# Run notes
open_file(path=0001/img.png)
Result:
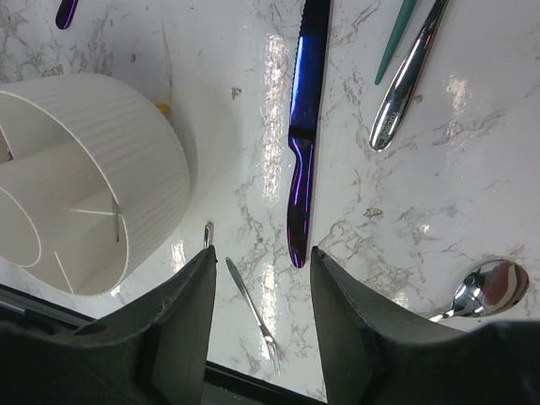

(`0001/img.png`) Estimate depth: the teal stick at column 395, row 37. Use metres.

approximately 0.202 metres

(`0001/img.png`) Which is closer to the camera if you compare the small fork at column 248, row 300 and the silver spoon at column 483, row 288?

the silver spoon

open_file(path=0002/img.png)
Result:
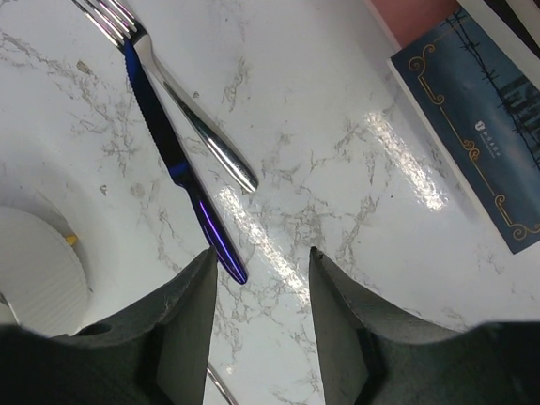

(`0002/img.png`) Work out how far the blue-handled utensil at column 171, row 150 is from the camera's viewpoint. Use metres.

approximately 0.297 metres

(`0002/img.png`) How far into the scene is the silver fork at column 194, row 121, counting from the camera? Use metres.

approximately 0.290 metres

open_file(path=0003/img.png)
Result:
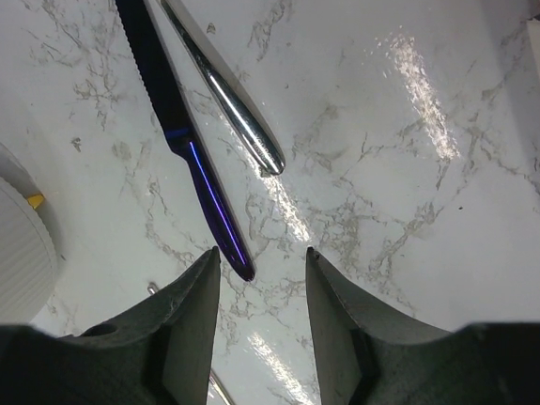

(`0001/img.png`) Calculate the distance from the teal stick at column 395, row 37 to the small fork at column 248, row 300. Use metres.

approximately 0.247 metres

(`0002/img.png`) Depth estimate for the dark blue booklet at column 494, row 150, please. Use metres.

approximately 0.220 metres

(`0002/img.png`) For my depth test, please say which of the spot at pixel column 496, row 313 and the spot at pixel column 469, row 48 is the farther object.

the spot at pixel column 496, row 313

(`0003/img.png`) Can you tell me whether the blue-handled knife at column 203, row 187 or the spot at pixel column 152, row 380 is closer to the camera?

the spot at pixel column 152, row 380

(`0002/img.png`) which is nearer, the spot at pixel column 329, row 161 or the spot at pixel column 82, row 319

the spot at pixel column 329, row 161

